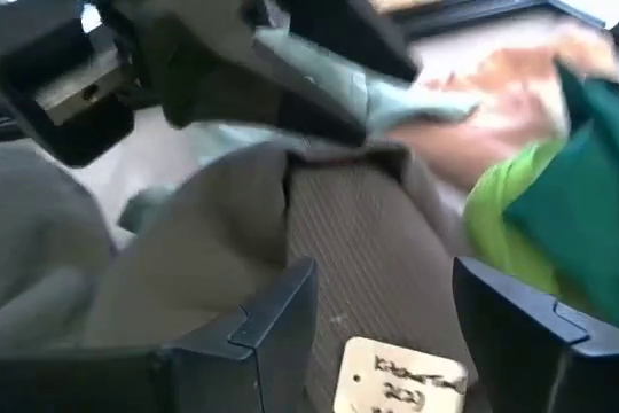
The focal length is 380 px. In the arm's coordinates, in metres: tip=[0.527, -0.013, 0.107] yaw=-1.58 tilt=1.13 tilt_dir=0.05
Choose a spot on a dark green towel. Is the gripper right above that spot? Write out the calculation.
Dark green towel: at (613, 212)
Spot straight below the gripper: (395, 348)
Offset right in the picture ~ 0.107 m
Offset up in the picture ~ 0.058 m
Picture right, in the arm's axes = (cos(yaw), sin(yaw)) = (cos(-1.58), sin(-1.58)) = (-0.009, -1.000)
Picture up, in the arm's axes = (-sin(yaw), cos(yaw)) = (1.000, -0.009)
Move = offset right * picture right + offset up * picture up = 0.107 * (-0.009, -1.000) + 0.058 * (1.000, -0.009) = (0.057, -0.108) m
Goal = tip + move = (0.527, -0.013) + (0.057, -0.108) = (0.584, -0.121) m
Length of the move = sqrt(0.057**2 + (-0.108)**2) = 0.122 m
Lined up (within 0.02 m)? 0.122 >= 0.02, so no
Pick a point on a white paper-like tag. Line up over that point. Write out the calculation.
White paper-like tag: at (397, 380)
Spot straight below the gripper: (395, 348)
Offset right in the picture ~ 0.000 m
Offset up in the picture ~ -0.010 m
Picture right, in the arm's axes = (cos(yaw), sin(yaw)) = (cos(-1.58), sin(-1.58)) = (-0.009, -1.000)
Picture up, in the arm's axes = (-sin(yaw), cos(yaw)) = (1.000, -0.009)
Move = offset right * picture right + offset up * picture up = 0.000 * (-0.009, -1.000) + (-0.010) * (1.000, -0.009) = (-0.010, 0.000) m
Goal = tip + move = (0.527, -0.013) + (-0.010, 0.000) = (0.517, -0.013) m
Length of the move = sqrt((-0.010)**2 + 0.000**2) = 0.010 m
Lined up before moving (within 0.02 m)? 0.010 < 0.02, so yes
